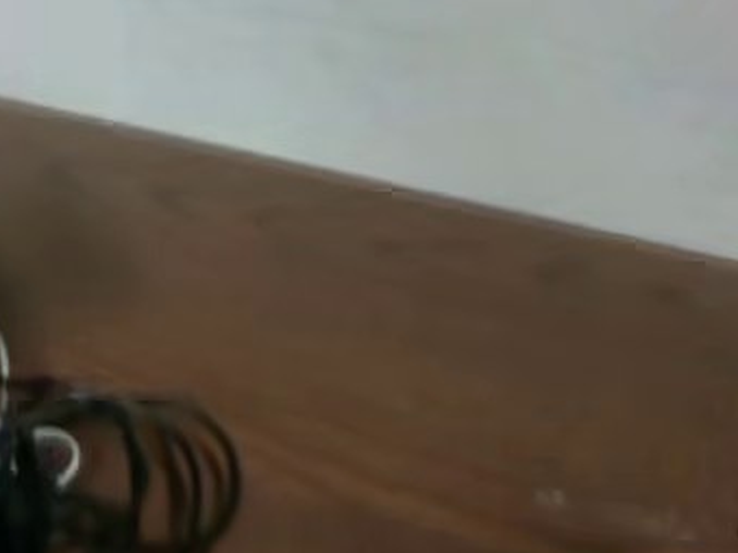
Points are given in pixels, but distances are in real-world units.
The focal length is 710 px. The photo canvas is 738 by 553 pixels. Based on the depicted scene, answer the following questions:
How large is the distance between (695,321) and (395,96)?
12.08 inches

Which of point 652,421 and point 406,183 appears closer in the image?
point 652,421

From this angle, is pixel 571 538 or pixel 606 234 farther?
pixel 606 234

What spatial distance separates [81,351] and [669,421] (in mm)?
369

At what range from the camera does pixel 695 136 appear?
1.855 ft

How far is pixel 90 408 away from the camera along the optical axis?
41.2 cm

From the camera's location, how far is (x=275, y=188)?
0.642m

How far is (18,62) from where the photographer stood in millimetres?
700

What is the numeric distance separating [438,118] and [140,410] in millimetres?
353

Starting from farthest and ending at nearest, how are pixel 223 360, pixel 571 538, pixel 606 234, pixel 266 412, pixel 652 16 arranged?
1. pixel 606 234
2. pixel 652 16
3. pixel 223 360
4. pixel 266 412
5. pixel 571 538

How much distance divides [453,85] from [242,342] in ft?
0.946

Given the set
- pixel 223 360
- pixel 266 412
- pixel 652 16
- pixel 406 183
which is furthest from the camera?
pixel 406 183

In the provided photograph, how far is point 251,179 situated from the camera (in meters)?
0.651

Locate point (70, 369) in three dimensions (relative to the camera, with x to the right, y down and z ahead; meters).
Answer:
(-0.182, 0.056, 0.438)

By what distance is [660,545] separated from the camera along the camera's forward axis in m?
0.365

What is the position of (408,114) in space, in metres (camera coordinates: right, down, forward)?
(0.035, -0.145, 0.622)

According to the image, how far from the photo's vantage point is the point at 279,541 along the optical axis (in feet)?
1.161

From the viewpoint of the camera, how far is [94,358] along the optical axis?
0.447 metres

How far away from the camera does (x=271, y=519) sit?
1.189 feet

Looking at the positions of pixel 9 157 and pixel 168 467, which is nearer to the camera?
pixel 168 467

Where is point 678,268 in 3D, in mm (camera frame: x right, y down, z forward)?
(257, -7, 580)

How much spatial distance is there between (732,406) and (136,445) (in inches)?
14.34

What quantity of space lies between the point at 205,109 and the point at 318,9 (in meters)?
0.155
